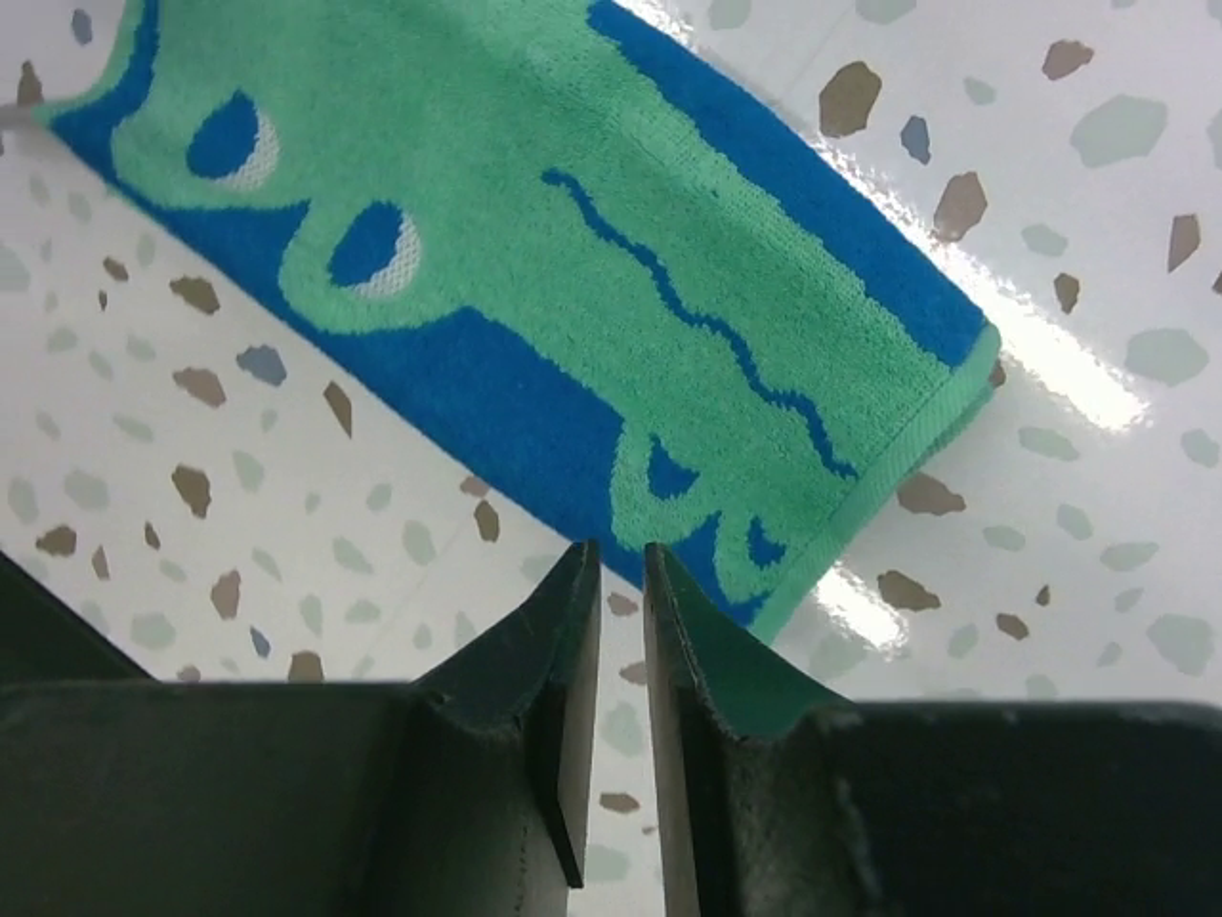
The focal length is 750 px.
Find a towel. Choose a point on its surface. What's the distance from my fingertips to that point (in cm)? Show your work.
Where the fingertips would meet: at (619, 560), depth ≈ 14.9 cm
Towel: at (520, 211), depth ≈ 20.3 cm
Forward = object depth − fingertip depth = 20.3 − 14.9 = 5.4 cm
Right of the fingertips ≈ -2.7 cm
Down from the fingertips ≈ -8.8 cm
Total distance = √(forward² + right² + down²) = √(5.4² + (-2.7)² + (-8.8)²) = 10.7 cm
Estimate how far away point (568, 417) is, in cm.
21.3
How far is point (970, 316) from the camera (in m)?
0.182
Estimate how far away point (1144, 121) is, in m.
0.182
